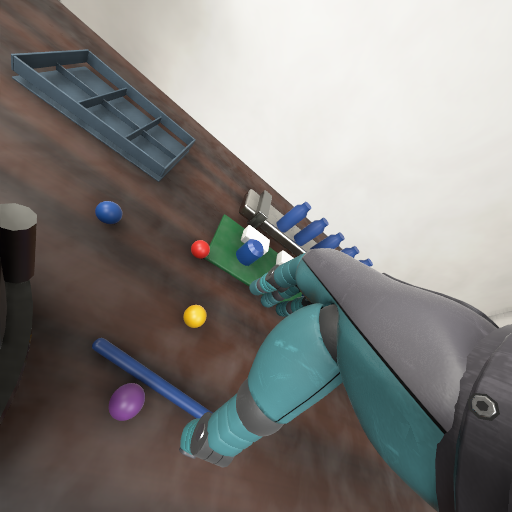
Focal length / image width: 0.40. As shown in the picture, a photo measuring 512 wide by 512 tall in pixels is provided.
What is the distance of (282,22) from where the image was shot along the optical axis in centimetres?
62.8

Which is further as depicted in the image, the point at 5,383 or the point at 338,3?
the point at 338,3

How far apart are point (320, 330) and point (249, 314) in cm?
28.6

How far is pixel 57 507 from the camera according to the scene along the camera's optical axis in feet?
0.512

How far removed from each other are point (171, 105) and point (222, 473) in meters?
0.657

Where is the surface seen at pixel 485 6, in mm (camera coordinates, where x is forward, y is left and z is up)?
(557, -574, 624)

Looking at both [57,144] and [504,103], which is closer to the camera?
[57,144]

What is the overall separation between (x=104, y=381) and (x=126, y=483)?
8.1 cm

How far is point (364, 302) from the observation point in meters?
0.069

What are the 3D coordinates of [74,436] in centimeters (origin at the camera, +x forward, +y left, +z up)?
(17.7, 14.4, -14.3)

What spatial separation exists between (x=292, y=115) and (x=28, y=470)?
94.1 cm

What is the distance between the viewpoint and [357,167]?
869mm

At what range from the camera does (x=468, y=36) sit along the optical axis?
595 millimetres

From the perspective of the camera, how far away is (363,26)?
61.1 centimetres

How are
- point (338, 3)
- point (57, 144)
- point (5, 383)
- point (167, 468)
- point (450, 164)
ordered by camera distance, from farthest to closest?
point (450, 164) → point (338, 3) → point (57, 144) → point (167, 468) → point (5, 383)

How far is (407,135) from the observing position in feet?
2.529

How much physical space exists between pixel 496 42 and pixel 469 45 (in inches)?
2.47

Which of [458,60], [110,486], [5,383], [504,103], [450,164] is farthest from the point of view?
[450,164]

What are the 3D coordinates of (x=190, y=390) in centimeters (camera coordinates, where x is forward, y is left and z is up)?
(24.6, 7.2, -14.9)

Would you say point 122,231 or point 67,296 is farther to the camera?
point 122,231

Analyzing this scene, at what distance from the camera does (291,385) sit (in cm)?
7.7

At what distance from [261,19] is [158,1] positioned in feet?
0.983

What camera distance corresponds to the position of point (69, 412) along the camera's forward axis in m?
0.181
